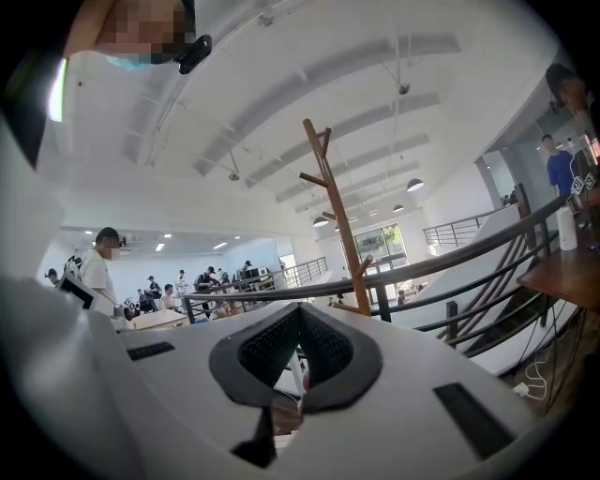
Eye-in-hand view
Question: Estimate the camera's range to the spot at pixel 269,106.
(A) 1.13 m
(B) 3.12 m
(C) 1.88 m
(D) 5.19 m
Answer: C

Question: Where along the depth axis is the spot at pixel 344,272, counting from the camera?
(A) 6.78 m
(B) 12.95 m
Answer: A

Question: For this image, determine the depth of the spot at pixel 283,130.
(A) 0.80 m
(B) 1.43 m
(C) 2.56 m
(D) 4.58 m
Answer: C

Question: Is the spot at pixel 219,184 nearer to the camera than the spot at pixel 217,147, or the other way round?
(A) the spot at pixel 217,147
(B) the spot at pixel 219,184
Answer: A

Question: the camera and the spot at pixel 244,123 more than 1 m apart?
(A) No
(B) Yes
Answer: B

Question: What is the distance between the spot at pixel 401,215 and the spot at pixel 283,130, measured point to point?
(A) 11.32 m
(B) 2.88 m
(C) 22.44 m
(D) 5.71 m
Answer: D

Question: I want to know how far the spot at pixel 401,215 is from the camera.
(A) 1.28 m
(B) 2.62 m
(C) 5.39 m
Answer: C

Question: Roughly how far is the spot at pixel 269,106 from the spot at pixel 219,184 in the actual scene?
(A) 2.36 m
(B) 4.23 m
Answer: A

